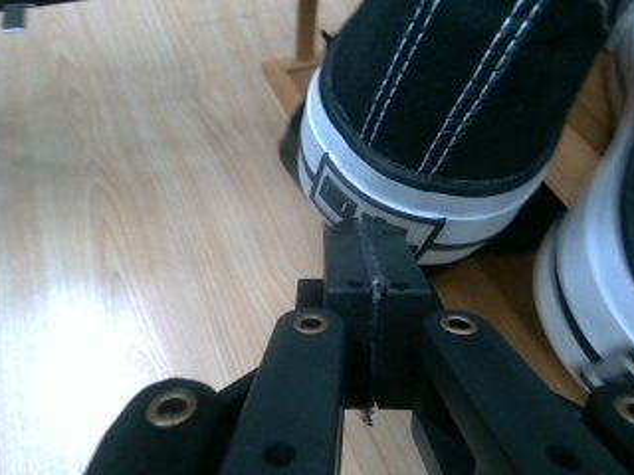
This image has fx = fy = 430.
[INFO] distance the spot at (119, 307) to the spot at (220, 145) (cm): 17.1
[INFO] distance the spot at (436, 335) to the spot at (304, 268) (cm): 26.9
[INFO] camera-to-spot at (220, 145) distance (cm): 39.8
